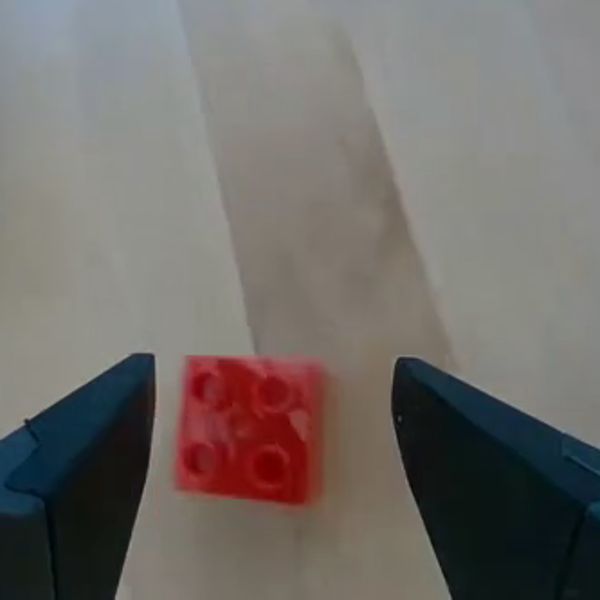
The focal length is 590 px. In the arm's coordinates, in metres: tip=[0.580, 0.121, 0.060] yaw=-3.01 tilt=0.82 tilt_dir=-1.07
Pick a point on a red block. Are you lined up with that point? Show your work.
Red block: pixel (251, 395)
Where the gripper would land if it went straight down: (318, 413)
Offset right in the picture ≈ -0.015 m
Offset up in the picture ≈ 0.005 m
Picture right, in the arm's axes = (cos(yaw), sin(yaw)) = (cos(-3.01), sin(-3.01)) = (-0.991, -0.131)
Picture up, in the arm's axes = (-sin(yaw), cos(yaw)) = (0.131, -0.991)
Move = offset right × picture right + offset up × picture up = -0.015 × (-0.991, -0.131) + 0.005 × (0.131, -0.991) = (0.016, -0.003) m
New position = tip + move = (0.580, 0.121) + (0.016, -0.003) = (0.596, 0.118) m
Length of the move = √(0.016² + (-0.003)²) = 0.016 m
Lined up (within 0.02 m)? 0.016 < 0.02, so yes
